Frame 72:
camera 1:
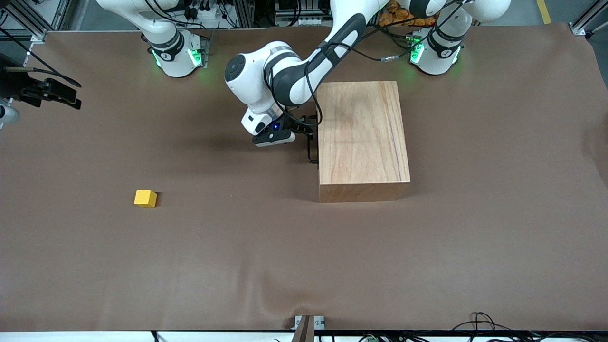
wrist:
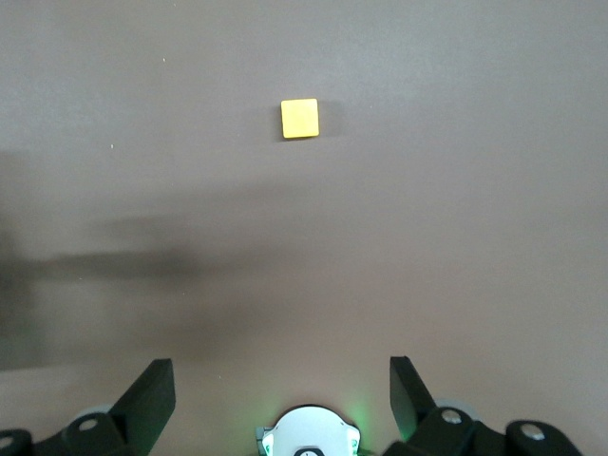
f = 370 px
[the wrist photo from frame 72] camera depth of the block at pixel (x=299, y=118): 51.8 cm.
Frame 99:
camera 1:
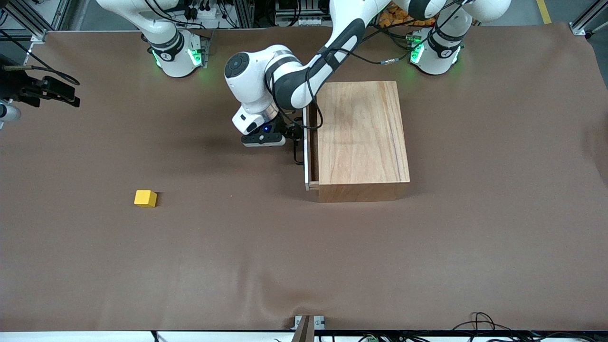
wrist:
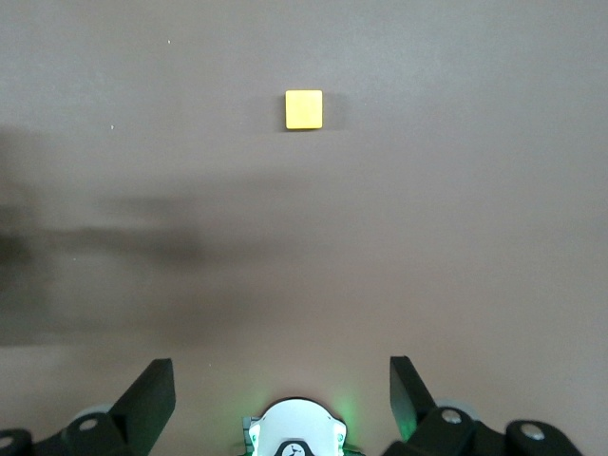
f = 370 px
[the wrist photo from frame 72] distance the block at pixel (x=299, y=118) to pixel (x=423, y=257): 30.6 cm.
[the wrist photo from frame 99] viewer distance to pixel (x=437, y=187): 57.6 cm.
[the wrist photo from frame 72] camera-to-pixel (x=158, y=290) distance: 63.5 cm.
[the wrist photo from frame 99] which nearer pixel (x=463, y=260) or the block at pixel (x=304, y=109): The block at pixel (x=304, y=109).
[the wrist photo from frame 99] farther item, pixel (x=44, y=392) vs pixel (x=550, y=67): Pixel (x=44, y=392).
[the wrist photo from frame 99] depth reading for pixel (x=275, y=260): 61.8 cm.
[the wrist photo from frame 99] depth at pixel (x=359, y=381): 68.7 cm.
